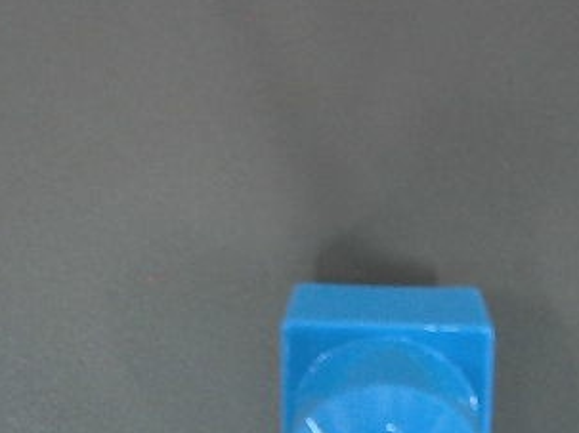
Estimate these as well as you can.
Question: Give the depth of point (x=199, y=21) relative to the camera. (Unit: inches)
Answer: 5.5

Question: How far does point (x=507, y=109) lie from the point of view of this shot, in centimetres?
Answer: 14.0

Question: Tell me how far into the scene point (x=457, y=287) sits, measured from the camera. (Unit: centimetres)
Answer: 14.7

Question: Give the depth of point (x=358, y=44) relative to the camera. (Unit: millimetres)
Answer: 139

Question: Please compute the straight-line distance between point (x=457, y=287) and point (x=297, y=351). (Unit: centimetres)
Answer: 3.2

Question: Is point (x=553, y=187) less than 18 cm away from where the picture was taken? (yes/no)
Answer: yes

